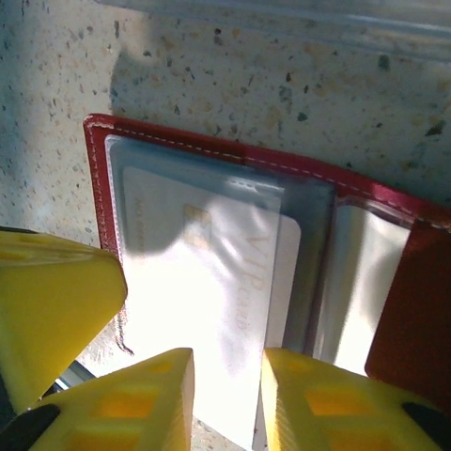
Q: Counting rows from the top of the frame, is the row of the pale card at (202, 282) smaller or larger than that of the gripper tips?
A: smaller
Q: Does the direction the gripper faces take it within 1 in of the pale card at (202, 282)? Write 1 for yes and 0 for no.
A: 1
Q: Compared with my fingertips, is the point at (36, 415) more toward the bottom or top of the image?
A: bottom
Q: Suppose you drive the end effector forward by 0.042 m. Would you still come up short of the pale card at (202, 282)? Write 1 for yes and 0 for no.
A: 0
